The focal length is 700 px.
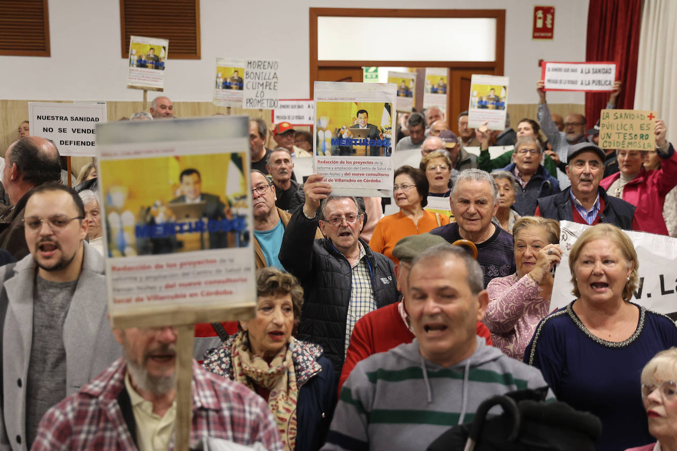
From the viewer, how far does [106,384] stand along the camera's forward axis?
1.78m

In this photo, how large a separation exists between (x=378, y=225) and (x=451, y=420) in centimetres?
271

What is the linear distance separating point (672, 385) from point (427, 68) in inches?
370

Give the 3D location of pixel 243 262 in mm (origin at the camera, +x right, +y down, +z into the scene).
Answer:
(-221, 87, 1619)

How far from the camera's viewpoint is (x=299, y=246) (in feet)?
10.4

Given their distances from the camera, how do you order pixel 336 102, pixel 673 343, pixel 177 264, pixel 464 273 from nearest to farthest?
pixel 177 264 → pixel 464 273 → pixel 673 343 → pixel 336 102

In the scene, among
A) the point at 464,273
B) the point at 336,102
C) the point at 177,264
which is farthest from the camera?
the point at 336,102

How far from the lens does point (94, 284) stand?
2.43 metres

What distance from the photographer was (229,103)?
766 cm

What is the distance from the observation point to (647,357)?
2.49 m

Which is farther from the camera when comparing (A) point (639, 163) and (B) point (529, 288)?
(A) point (639, 163)

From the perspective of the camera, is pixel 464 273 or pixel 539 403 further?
pixel 464 273

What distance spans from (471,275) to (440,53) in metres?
9.68

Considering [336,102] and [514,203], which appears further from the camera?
[514,203]

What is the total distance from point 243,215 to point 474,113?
258 inches

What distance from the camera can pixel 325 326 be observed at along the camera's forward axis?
3.21m

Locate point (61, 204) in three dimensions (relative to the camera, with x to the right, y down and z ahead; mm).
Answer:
(-962, -74, 2431)

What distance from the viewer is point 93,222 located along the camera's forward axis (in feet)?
12.8

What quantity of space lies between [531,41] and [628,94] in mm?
2647

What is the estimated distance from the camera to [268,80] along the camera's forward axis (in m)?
7.69

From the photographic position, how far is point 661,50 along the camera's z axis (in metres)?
8.22

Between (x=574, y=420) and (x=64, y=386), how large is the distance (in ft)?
5.38

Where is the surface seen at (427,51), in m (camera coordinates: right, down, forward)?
(1.42, -2.78, 11.12)
